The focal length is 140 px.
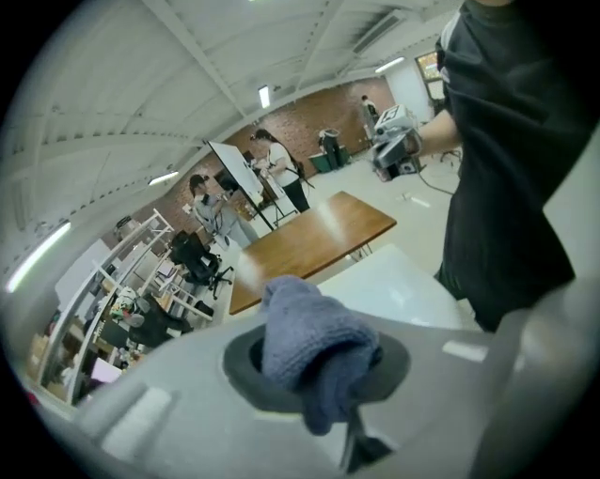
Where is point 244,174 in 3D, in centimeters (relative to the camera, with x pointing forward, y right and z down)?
(160.7, -69.9, -80.9)

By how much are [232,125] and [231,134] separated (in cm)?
26.4

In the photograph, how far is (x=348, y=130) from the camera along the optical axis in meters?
3.433

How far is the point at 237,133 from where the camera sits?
3215 mm

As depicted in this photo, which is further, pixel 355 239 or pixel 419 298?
pixel 355 239

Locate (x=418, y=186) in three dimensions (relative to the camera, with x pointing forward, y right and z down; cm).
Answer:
(167.8, 180.4, -81.1)

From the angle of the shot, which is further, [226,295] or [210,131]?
[210,131]

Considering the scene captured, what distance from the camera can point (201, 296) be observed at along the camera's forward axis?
88.71 inches

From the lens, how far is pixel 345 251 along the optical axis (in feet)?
1.998

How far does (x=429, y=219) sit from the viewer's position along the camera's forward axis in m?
1.266

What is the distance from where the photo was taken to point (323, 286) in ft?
1.671

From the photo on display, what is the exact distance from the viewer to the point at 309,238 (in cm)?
81.3

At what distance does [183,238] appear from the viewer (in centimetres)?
167.8

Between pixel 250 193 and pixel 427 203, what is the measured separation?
2.177 meters

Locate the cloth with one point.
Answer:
(313,343)

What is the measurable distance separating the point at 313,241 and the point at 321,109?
440.6 centimetres

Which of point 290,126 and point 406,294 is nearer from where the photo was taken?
point 406,294

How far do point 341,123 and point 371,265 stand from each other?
4617mm
